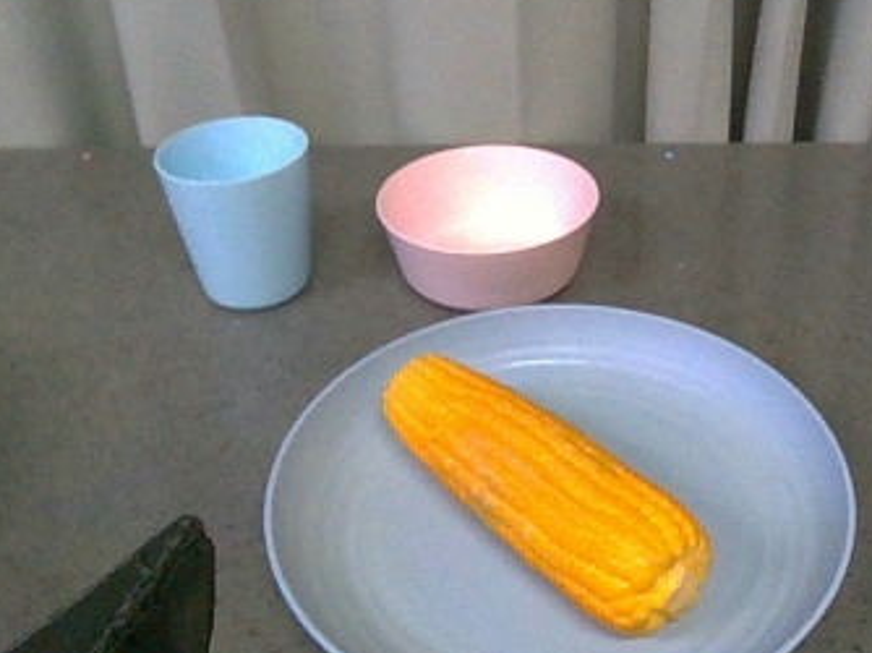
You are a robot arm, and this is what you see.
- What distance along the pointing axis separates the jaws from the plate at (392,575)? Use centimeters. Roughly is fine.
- 21 centimeters
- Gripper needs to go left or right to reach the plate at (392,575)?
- Left
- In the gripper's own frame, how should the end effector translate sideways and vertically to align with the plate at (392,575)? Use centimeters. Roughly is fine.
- 7 centimeters to the left, then 21 centimeters down
